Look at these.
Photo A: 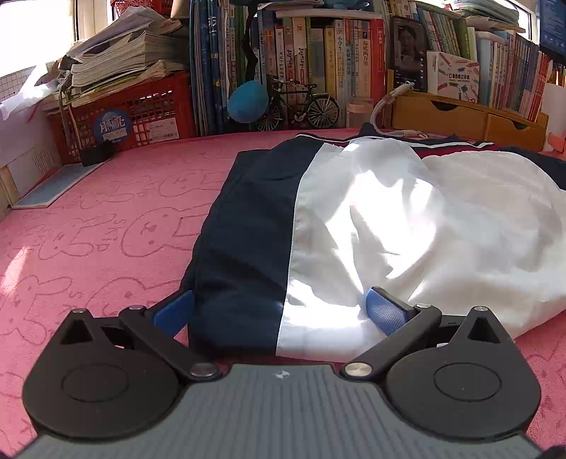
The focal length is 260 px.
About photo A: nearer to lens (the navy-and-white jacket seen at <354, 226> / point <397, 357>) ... Point <397, 357>
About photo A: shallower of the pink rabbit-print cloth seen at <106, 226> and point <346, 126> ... The pink rabbit-print cloth seen at <106, 226>
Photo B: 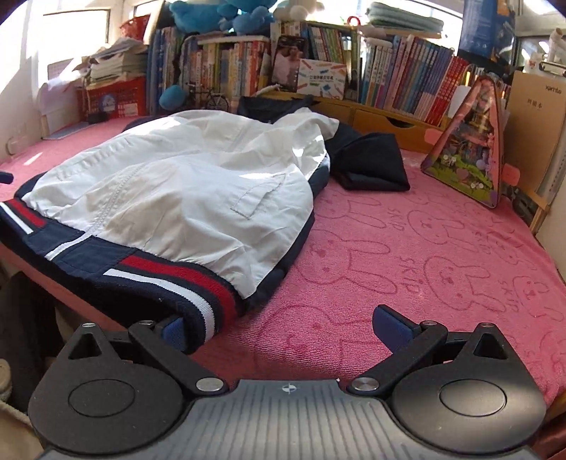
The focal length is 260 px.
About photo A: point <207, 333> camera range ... 4.8 inches
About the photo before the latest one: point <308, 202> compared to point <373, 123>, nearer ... Point <308, 202>
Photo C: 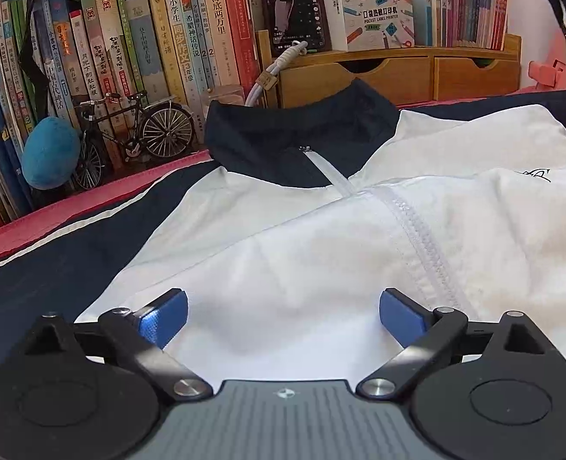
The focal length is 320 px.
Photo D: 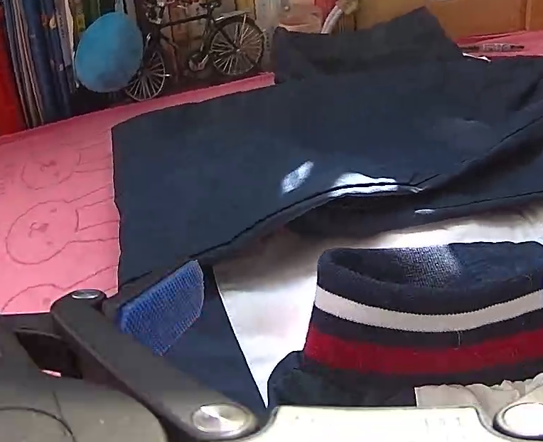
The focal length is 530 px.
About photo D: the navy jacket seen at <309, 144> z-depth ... 13.7 inches
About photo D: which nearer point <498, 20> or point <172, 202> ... Point <172, 202>
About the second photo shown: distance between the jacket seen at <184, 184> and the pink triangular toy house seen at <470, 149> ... 19.5 inches
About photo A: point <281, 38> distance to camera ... 15.3 inches
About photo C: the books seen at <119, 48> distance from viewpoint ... 11.3 inches
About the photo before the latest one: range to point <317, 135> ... 12.3 inches
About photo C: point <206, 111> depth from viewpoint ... 14.0 inches
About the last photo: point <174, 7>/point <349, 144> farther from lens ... Point <174, 7>
